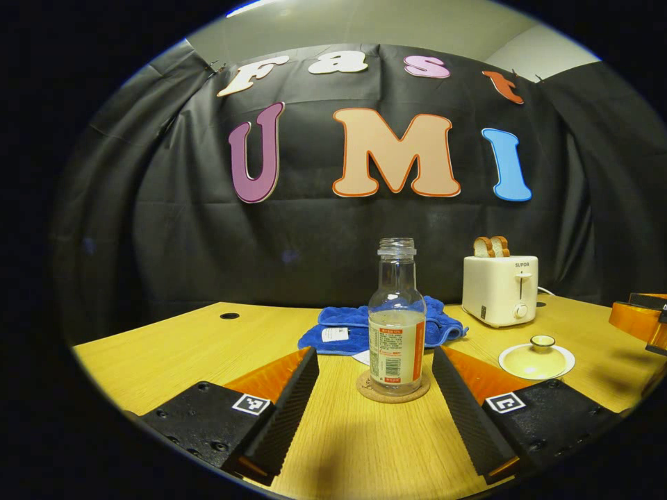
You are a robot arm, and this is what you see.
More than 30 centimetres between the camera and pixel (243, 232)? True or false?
true
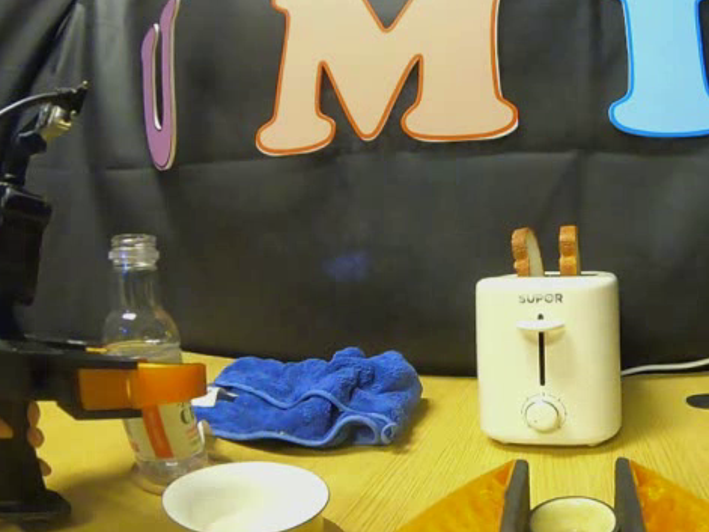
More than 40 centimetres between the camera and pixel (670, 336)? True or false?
true
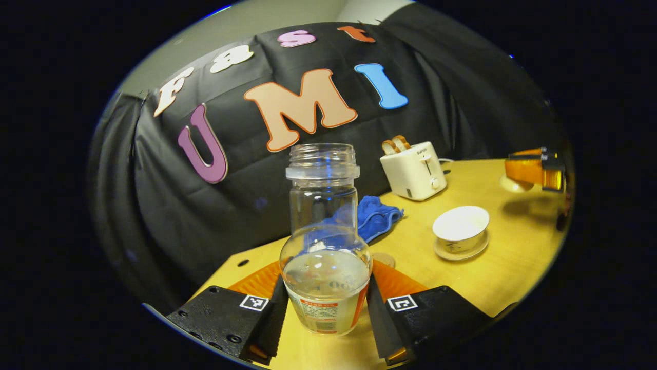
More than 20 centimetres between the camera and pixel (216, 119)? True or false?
true
